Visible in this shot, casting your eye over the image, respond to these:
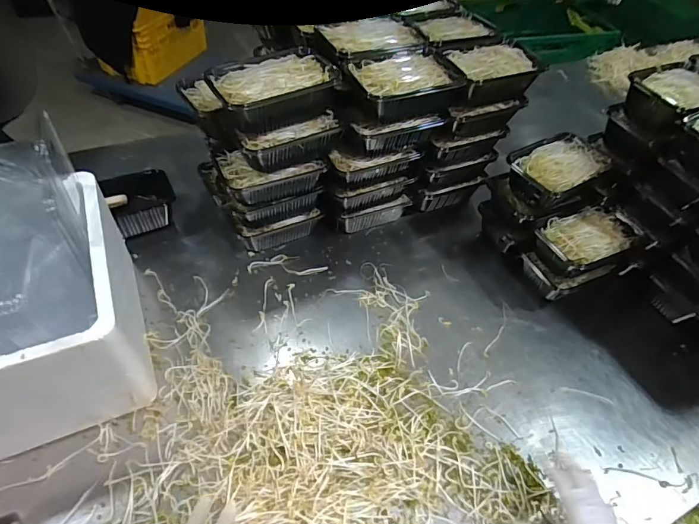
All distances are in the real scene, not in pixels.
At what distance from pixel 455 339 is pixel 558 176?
0.333 meters

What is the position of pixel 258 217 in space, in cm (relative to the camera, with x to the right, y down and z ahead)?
(-16.3, -8.1, 77.4)

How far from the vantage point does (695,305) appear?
0.740 metres

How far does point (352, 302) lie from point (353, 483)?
305 millimetres

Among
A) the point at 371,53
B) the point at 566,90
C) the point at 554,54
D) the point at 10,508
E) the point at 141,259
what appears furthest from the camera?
the point at 554,54

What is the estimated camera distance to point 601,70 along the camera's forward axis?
1.417 meters

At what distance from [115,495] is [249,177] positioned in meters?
0.485

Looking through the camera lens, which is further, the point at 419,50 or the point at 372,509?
the point at 419,50

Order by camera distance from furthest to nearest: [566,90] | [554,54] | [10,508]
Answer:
[554,54] > [566,90] > [10,508]

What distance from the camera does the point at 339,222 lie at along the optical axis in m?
0.867

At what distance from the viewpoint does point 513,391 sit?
27.00 inches

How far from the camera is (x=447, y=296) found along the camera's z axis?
798 mm

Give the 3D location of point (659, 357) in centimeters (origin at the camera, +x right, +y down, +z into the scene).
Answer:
(58.6, 18.1, 81.4)

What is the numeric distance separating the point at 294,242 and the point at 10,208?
1.497 ft

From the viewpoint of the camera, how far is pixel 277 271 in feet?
2.663

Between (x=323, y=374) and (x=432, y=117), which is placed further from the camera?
(x=432, y=117)

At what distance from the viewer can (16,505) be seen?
1.785ft

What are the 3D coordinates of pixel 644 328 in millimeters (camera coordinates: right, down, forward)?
(570, 129, 835)

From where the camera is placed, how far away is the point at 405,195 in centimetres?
88.0

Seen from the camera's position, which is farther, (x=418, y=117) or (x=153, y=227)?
(x=153, y=227)

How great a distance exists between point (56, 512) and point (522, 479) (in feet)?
1.991

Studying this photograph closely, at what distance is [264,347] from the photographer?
70.8cm

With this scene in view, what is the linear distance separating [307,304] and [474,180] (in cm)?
46.3
